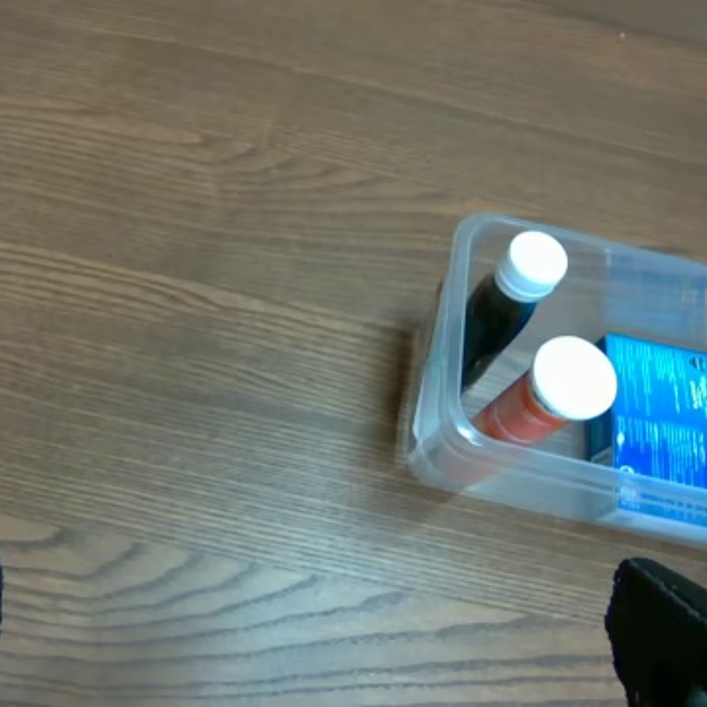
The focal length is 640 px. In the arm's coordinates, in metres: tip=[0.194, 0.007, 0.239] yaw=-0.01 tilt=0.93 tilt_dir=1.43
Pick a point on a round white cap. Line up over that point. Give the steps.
Round white cap: at (533, 264)
Where the gripper would land: (213, 641)
Error right in the image ≈ 0.134 m
Error up in the image ≈ 0.162 m
Image right, in the arm's axes = (cos(yaw), sin(yaw)) = (cos(-0.01), sin(-0.01)) = (1.000, -0.010)
Image up, in the arm's axes = (-sin(yaw), cos(yaw)) = (0.010, 1.000)
Move = error right × image right + error up × image up = 0.134 × (1.000, -0.010) + 0.162 × (0.010, 1.000) = (0.136, 0.161) m
Goal = tip + move = (0.194, 0.007) + (0.136, 0.161) = (0.330, 0.168) m
Distance to move = √(0.136² + 0.161²) = 0.211 m
Lined up before moving (within 0.02 m)? 0.211 ≥ 0.02, so no
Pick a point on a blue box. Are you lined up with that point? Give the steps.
Blue box: at (664, 435)
Where the gripper would land: (213, 641)
Error right in the image ≈ 0.252 m
Error up in the image ≈ 0.112 m
Image right, in the arm's axes = (cos(yaw), sin(yaw)) = (cos(-0.01), sin(-0.01)) = (1.000, -0.010)
Image up, in the arm's axes = (-sin(yaw), cos(yaw)) = (0.010, 1.000)
Move = error right × image right + error up × image up = 0.252 × (1.000, -0.010) + 0.112 × (0.010, 1.000) = (0.253, 0.109) m
Goal = tip + move = (0.194, 0.007) + (0.253, 0.109) = (0.447, 0.116) m
Distance to move = √(0.253² + 0.109²) = 0.275 m
Lined up (within 0.02 m)? 0.275 ≥ 0.02, so no
